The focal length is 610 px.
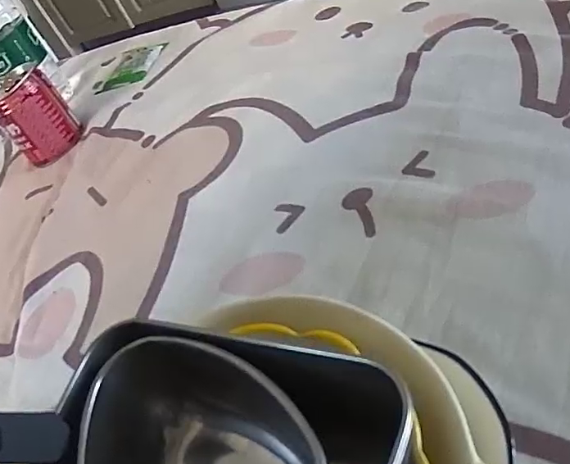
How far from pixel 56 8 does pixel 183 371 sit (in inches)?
117.81

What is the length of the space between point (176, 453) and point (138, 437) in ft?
0.055

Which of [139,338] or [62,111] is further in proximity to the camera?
[62,111]

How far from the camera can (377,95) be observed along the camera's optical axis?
448 mm

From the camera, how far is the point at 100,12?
8.813 ft

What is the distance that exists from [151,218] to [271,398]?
30.6cm

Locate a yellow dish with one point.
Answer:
[288,333]

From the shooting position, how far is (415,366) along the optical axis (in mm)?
215

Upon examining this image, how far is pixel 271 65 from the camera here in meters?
0.539

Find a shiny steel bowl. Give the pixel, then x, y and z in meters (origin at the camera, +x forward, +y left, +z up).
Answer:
[204, 458], at (0.190, 0.028, -0.073)

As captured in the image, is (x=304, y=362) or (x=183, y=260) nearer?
(x=304, y=362)

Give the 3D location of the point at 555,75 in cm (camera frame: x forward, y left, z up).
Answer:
(39.5, -18.5, 12.0)

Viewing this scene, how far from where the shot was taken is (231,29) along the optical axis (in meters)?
0.625

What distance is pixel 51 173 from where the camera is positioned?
577 millimetres

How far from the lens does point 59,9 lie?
271.7 cm

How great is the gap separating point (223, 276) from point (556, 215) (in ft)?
0.661

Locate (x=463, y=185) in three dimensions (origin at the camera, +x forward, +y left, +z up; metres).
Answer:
(0.354, -0.105, 0.030)

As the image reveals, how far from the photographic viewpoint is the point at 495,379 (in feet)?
0.870
